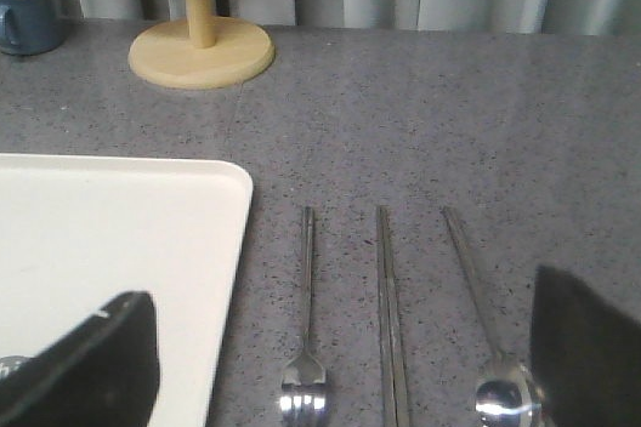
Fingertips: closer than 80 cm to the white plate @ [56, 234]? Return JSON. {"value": true}
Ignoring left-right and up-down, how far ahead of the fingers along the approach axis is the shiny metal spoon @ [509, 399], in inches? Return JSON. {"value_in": 6.5}
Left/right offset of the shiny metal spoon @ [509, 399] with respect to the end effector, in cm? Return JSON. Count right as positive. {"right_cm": 8.9}
